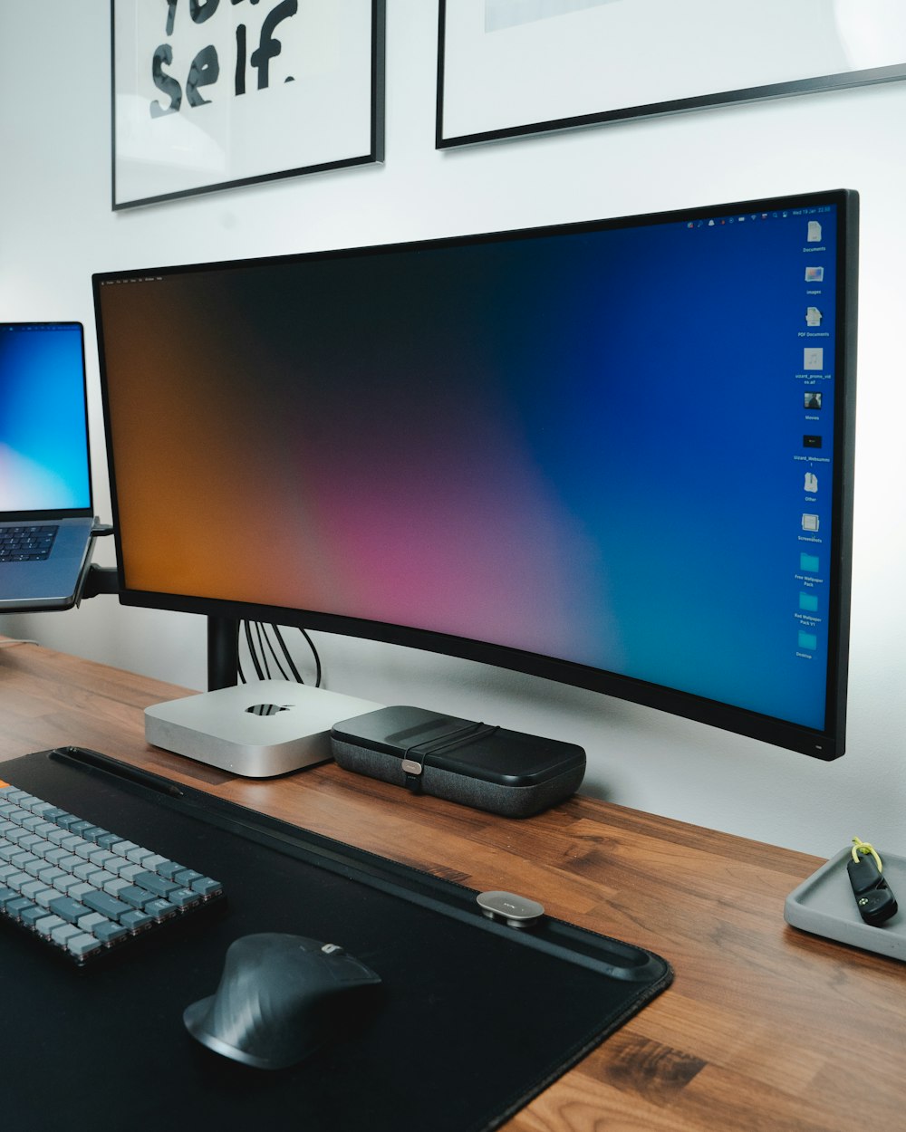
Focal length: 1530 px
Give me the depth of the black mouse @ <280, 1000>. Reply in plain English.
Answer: 94 cm or so.
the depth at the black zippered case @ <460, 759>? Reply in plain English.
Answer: I'd estimate 131 cm.
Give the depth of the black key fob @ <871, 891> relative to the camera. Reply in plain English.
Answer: It's 109 cm away.
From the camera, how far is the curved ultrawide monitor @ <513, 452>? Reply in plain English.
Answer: Roughly 126 cm.
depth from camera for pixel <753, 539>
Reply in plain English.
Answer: It's 111 cm away.
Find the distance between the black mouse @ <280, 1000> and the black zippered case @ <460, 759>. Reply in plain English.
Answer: Roughly 40 cm in a straight line.
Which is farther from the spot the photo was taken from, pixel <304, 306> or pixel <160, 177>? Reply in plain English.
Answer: Farther: pixel <160, 177>
